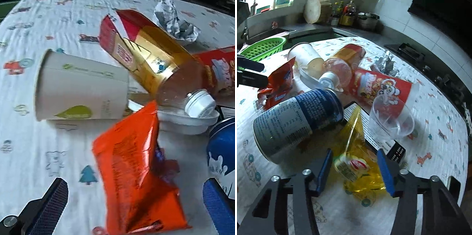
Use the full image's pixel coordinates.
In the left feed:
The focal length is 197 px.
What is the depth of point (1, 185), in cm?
14.7
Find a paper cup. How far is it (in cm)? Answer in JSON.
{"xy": [77, 90], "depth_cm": 16.2}
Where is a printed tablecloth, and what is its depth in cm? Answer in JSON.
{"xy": [13, 145], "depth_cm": 17.1}
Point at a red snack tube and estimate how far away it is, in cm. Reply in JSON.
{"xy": [233, 68], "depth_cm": 21.8}
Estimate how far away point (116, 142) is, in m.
0.155
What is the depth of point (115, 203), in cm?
13.8
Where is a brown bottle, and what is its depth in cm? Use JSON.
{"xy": [160, 65], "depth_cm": 18.6}
